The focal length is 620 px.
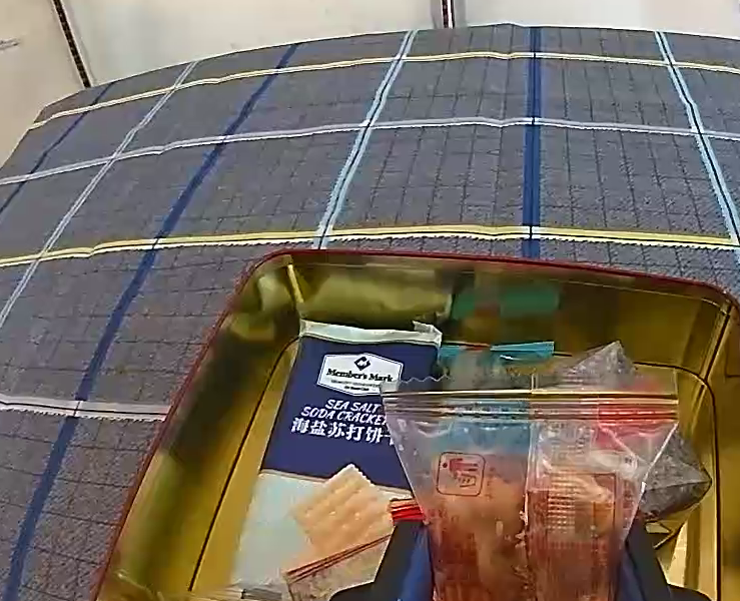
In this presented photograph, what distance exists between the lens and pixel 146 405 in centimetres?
26.0

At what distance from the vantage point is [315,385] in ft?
0.730

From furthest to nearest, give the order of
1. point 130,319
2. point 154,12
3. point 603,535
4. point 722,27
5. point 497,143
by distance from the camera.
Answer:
point 154,12
point 722,27
point 497,143
point 130,319
point 603,535

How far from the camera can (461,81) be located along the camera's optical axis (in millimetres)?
413

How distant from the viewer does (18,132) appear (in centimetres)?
86.5

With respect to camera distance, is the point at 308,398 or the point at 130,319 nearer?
the point at 308,398

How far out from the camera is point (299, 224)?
32.5cm

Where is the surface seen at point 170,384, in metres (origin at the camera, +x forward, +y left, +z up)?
(0.266, 0.091, -0.034)

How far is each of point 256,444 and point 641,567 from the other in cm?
16.6

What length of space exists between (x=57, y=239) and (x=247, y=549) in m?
0.288

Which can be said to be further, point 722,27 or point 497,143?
point 722,27

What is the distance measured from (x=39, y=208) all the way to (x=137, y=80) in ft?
0.653

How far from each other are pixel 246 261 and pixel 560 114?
0.209m

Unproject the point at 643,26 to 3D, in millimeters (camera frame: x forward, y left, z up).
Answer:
(581, -277, 311)

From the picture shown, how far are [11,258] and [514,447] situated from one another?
397 mm

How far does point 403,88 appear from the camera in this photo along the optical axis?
1.373 feet

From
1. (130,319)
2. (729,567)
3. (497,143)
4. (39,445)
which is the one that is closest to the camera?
(729,567)

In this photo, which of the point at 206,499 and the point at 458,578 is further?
the point at 206,499

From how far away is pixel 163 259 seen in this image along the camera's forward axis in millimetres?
331

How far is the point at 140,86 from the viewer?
544mm

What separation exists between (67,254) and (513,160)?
278mm

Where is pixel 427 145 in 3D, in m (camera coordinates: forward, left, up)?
(0.358, -0.031, 0.092)

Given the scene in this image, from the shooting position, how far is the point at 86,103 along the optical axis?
0.558 m
